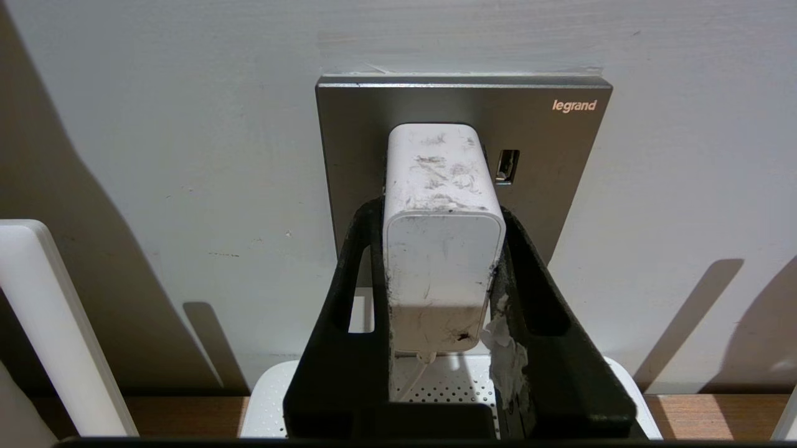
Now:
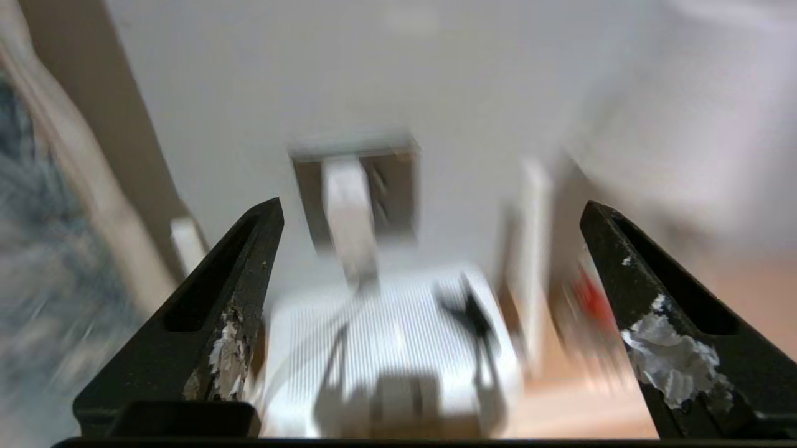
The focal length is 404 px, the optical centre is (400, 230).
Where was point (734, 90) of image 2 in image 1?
out of view
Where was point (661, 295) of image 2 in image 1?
on the gripper
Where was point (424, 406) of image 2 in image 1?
out of view
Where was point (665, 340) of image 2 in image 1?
on the gripper
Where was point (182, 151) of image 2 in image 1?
out of view
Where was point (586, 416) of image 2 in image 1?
out of view
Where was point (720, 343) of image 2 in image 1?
on the gripper
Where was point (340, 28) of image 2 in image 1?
out of view
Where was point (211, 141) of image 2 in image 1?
out of view
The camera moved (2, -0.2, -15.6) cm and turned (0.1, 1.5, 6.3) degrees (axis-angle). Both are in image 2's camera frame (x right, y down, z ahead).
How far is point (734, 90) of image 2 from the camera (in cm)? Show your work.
Match in image 1: out of view, so can't triangulate
Depth by eye ≈ 19.4 cm
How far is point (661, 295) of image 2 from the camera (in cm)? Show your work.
Match in image 1: it moves with the camera, so can't triangulate
Depth by eye ≈ 9.3 cm
